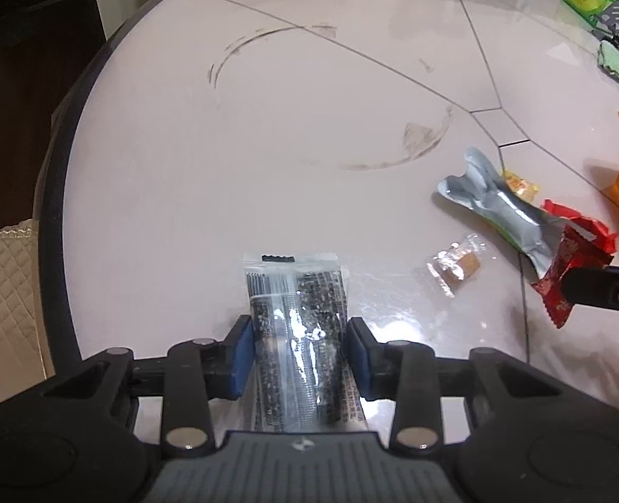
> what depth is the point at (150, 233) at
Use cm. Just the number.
23.4
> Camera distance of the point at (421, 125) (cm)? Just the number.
30.5
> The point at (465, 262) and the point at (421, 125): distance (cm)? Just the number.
13.9
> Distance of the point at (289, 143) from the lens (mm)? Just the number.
281
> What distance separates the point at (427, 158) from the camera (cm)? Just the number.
28.6
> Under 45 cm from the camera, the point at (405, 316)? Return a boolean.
true
